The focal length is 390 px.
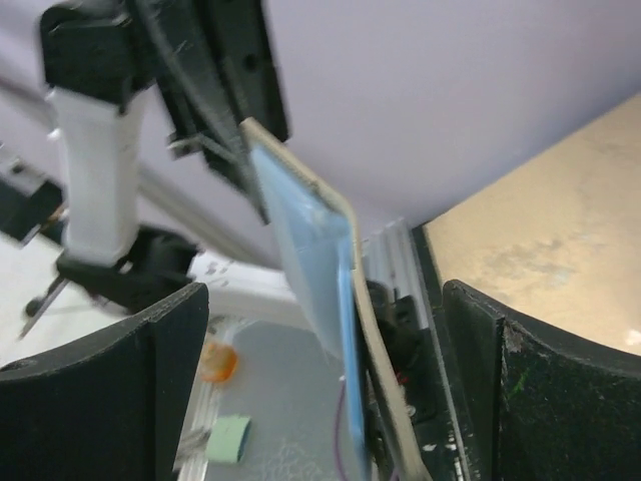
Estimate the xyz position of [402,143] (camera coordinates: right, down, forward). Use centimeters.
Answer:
(12.7, -17.3, 66.7)

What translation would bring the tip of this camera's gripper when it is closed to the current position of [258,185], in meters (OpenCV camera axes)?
(-0.031, -0.044, 0.038)

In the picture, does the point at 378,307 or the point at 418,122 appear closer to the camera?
the point at 378,307

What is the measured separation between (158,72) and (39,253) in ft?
9.374

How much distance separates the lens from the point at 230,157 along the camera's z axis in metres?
0.225

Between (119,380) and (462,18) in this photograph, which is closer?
(119,380)

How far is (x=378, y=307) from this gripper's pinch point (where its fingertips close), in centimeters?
35.1

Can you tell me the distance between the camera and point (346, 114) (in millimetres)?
636

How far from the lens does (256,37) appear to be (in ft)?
0.664

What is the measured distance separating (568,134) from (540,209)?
171mm

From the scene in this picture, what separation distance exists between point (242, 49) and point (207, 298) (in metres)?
0.132

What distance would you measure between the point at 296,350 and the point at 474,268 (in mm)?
367

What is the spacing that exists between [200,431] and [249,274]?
504mm

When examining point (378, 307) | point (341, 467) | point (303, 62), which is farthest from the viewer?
point (303, 62)

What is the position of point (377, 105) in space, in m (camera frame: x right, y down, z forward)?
(0.079, -0.223, 0.625)

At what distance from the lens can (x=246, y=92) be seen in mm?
203

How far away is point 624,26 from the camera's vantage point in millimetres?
541

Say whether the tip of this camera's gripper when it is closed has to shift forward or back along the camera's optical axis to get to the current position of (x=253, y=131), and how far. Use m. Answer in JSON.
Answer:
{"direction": "forward", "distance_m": 0.022}

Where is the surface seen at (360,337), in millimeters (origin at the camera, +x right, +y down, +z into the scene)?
(10, 28, 120)

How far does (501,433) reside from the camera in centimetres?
9.7

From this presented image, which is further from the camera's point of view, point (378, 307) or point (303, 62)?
point (303, 62)

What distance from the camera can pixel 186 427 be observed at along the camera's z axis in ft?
2.839

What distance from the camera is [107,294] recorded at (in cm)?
41.2

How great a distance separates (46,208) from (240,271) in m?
0.879

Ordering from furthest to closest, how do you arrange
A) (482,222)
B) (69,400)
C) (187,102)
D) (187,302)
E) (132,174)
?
(482,222), (132,174), (187,102), (187,302), (69,400)

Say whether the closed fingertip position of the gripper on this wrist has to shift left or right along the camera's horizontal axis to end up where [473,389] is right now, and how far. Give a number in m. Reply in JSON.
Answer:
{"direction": "right", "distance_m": 0.044}

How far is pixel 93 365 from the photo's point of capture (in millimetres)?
76
